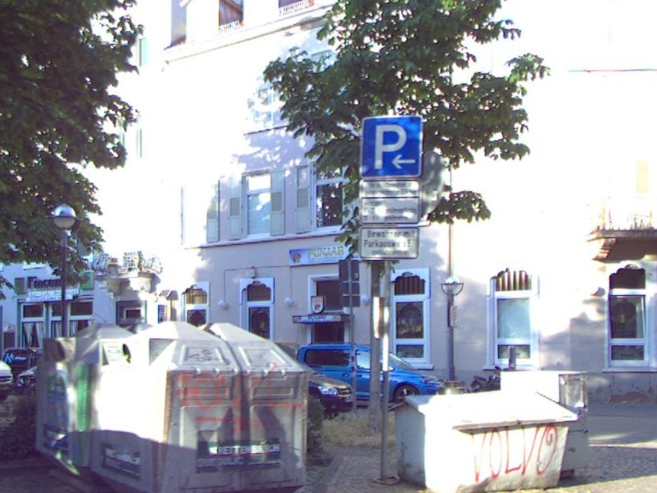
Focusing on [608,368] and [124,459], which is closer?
[124,459]

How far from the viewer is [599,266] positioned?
81.4 feet

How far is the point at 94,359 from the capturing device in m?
6.79

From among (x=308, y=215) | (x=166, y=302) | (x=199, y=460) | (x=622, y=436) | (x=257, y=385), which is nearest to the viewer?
(x=199, y=460)

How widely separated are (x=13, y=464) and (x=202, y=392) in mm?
3320

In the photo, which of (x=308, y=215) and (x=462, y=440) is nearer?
(x=462, y=440)

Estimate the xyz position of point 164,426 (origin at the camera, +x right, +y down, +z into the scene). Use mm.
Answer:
(-1268, 1335, 5812)

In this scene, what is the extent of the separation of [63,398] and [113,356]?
1066mm

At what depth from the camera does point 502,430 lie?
786 centimetres

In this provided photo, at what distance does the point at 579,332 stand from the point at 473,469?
58.6 feet

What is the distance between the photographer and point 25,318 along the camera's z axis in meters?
34.7

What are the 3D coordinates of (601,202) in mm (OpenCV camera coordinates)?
(7846, -1165, 25006)

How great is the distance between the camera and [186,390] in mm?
5944

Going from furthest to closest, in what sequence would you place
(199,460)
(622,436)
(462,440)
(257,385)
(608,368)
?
1. (608,368)
2. (622,436)
3. (462,440)
4. (257,385)
5. (199,460)

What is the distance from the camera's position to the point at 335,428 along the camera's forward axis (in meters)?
11.0

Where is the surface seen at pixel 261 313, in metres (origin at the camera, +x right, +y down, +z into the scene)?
(-3.01, 2.83, 34.45)

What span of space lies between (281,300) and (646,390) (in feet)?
38.8

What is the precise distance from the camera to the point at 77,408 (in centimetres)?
697

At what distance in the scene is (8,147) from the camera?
8.77 meters

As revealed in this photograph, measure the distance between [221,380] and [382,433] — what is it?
16.5 feet

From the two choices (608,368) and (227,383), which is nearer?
(227,383)

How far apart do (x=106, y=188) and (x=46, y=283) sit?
5227mm

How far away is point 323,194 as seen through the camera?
3117 centimetres
